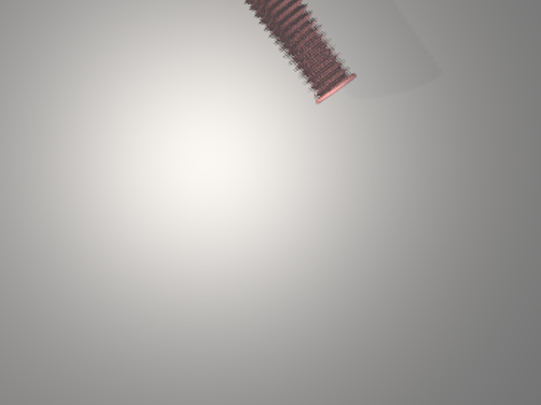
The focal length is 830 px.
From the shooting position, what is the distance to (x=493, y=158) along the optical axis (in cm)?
20.8

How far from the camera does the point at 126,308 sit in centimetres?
19.1

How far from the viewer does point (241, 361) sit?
0.642 ft

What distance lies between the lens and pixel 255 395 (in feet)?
0.644

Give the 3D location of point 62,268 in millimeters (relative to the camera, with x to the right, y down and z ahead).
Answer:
(-47, 15, 189)

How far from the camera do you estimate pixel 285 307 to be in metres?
0.198

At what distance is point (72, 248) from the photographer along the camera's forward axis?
0.189 metres

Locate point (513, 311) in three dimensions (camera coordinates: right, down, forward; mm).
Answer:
(61, 27, 209)

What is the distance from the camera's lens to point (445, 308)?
20.5cm

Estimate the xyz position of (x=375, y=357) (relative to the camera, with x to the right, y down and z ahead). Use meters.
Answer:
(0.025, 0.038, 0.202)

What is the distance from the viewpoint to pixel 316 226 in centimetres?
20.0

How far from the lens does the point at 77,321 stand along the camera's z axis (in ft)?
0.620
